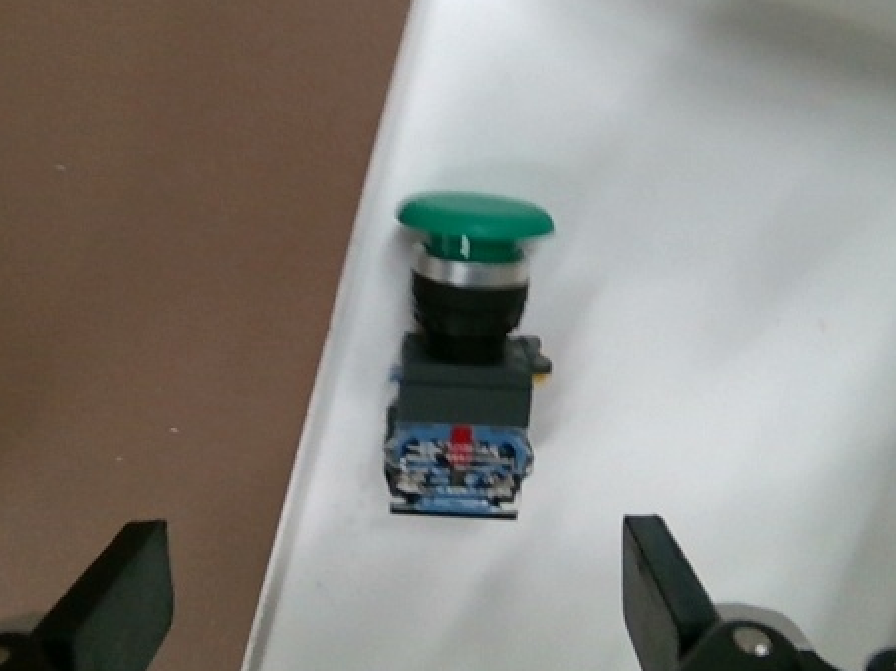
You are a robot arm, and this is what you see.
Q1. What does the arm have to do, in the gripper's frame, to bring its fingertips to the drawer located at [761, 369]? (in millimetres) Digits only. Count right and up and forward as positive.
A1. 104, 17, 63

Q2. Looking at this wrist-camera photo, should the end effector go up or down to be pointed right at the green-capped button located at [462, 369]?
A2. up

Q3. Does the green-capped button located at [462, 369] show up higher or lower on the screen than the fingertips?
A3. higher

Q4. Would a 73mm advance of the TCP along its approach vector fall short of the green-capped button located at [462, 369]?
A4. no

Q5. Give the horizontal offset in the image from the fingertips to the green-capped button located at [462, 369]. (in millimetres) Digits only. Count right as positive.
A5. 15

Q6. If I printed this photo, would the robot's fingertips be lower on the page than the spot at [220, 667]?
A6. no

